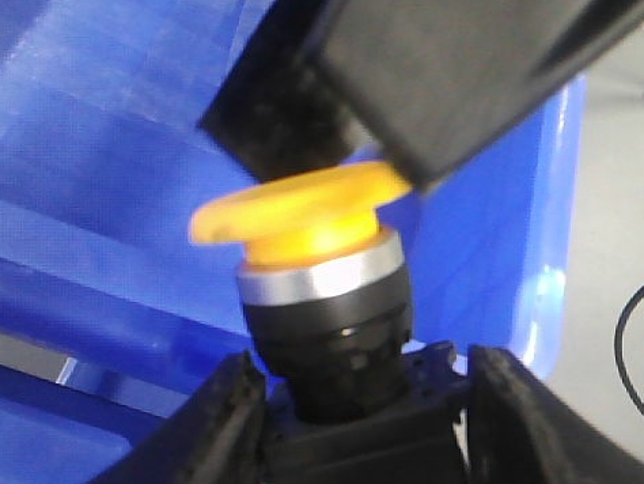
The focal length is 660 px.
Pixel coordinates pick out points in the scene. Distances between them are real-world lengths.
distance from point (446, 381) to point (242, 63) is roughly 2.7 in
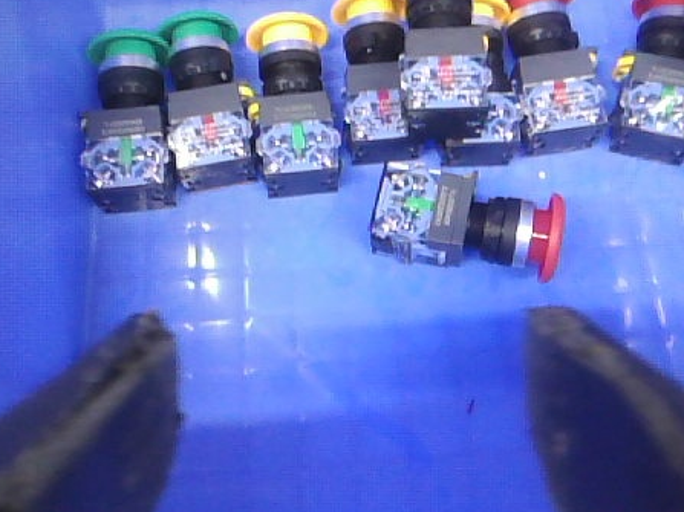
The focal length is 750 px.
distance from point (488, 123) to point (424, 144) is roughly 1.2 in
